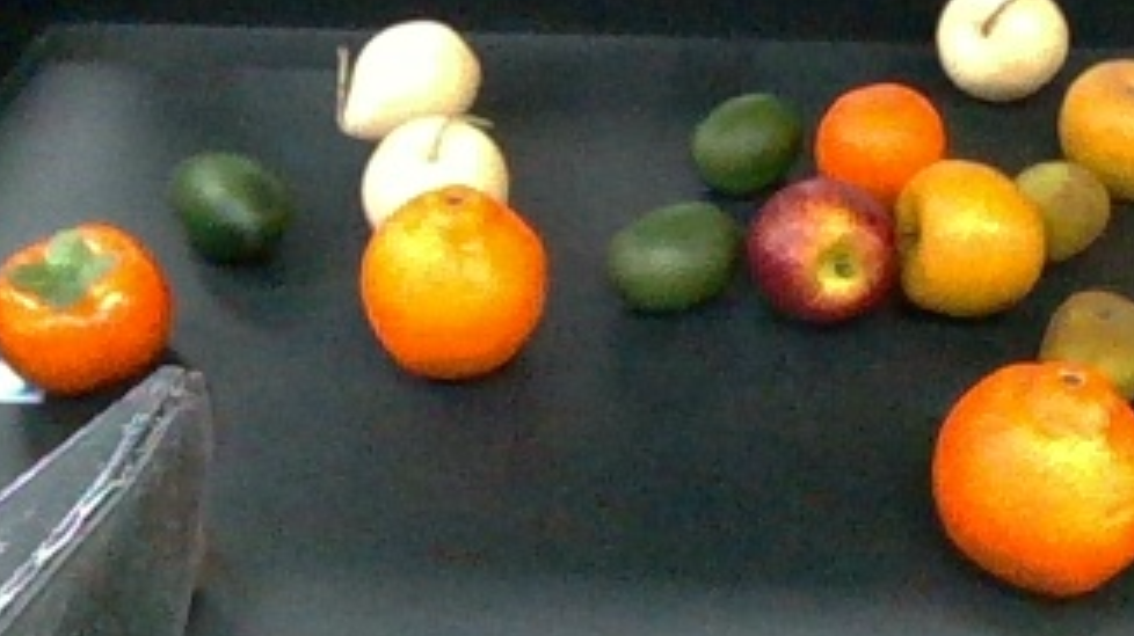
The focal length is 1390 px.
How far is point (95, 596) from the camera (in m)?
0.08
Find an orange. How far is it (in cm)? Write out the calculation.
Location: (1048, 481)
Endpoints: (967, 391), (1125, 567)
Size in pixels = sqrt((1125 - 967)**2 + (567 - 391)**2) = 237 px
Real size ~ 9.7 cm
Depth = focal length * real size / size in pixels = 1390 * 9.7 / 237 = 56.9 cm
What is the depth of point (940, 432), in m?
0.63
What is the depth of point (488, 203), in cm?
71.9
